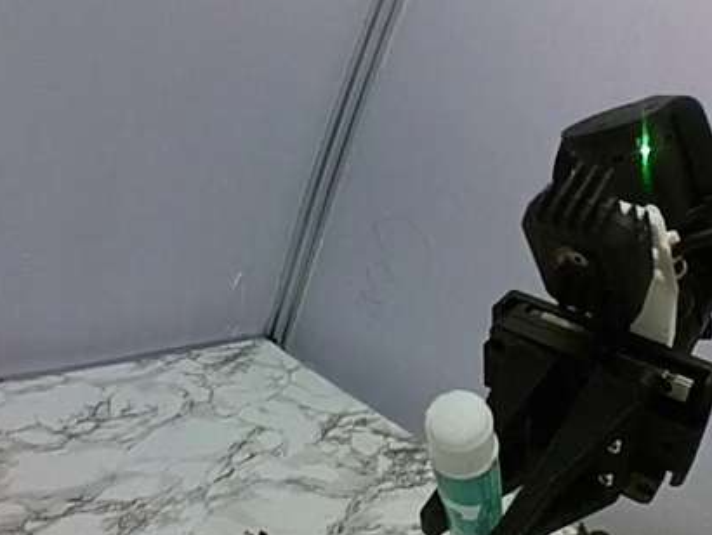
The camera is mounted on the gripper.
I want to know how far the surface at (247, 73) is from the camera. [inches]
about 27.9 inches
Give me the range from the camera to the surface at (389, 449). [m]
about 0.696 metres
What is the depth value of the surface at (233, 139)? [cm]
about 74.0 centimetres
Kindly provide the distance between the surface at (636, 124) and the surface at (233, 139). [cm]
about 58.6 centimetres
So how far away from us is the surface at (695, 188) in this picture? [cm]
about 25.1 centimetres
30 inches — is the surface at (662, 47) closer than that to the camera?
yes
